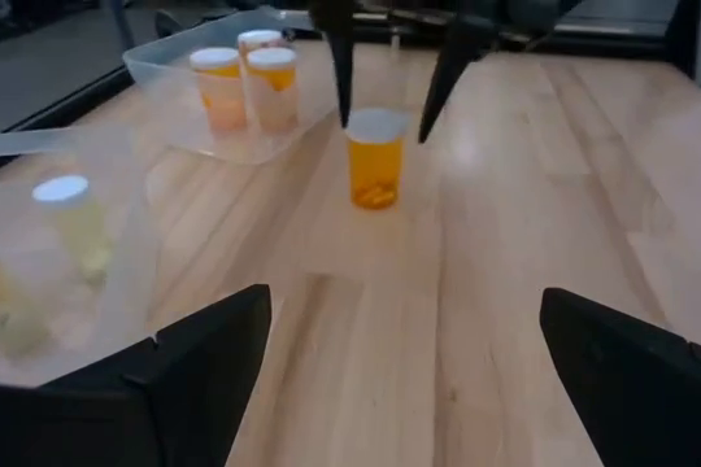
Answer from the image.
[request] From the hand camera, give the white cap @ [377, 125]'s vertical offset from the gripper centerline.
[reply] up by 0.028 meters
